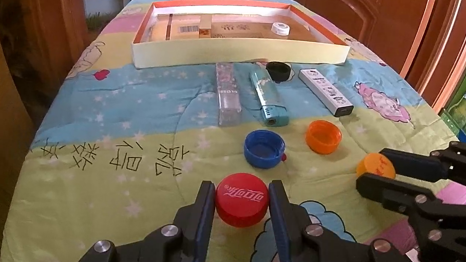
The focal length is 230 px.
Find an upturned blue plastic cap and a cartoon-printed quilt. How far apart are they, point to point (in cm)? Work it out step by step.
Upturned blue plastic cap: at (264, 148), depth ≈ 17.3 cm
Cartoon-printed quilt: at (105, 136), depth ≈ 16.4 cm
Difference across the image ≈ 13.1 cm
Depth difference = 17.3 - 16.4 = 0.9 cm
Distance = sqrt(difference across the image^2 + depth difference^2) = sqrt(13.1^2 + 0.9^2) = 13.1 cm
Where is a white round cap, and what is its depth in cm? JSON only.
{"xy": [281, 28], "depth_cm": 34.5}
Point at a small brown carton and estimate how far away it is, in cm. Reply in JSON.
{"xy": [204, 32], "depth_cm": 30.9}
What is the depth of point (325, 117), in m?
0.216
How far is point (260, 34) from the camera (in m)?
0.344
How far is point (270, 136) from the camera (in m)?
0.175
